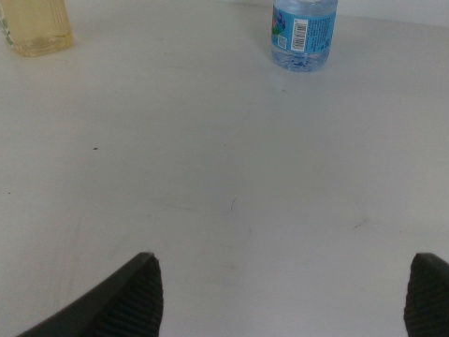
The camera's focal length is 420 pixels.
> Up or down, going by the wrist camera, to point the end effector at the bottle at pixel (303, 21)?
Up.
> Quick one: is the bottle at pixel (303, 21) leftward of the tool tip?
No.
